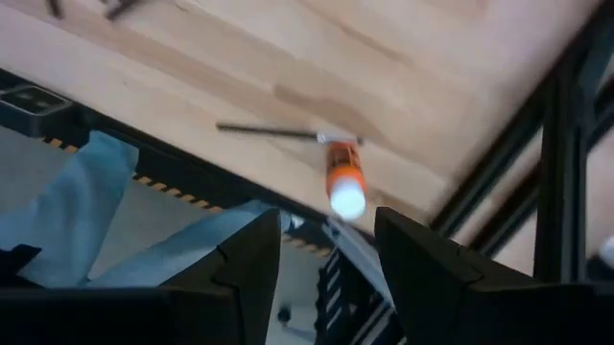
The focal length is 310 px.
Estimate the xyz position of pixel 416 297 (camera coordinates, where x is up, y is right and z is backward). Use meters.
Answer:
(-0.031, 0.027, -0.076)

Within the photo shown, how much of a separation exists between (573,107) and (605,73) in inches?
2.29

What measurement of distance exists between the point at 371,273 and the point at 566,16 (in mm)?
291

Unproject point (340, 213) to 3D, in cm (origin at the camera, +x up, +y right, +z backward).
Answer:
(-3.4, 2.7, -24.6)

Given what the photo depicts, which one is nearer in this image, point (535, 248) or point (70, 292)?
point (70, 292)

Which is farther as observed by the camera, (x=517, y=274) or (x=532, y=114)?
(x=532, y=114)

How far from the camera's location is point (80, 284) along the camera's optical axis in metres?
0.596

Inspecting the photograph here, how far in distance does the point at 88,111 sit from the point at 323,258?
123.1 cm

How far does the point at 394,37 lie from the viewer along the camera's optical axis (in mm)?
281

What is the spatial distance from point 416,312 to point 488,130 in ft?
0.947

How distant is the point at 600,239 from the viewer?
33.7 centimetres

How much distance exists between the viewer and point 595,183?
12.17 inches

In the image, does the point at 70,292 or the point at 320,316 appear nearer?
the point at 70,292

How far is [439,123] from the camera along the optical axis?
30.9 cm

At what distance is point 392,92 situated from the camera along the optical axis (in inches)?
11.84

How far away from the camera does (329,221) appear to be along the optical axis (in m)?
0.363

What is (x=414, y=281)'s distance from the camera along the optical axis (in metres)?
0.077
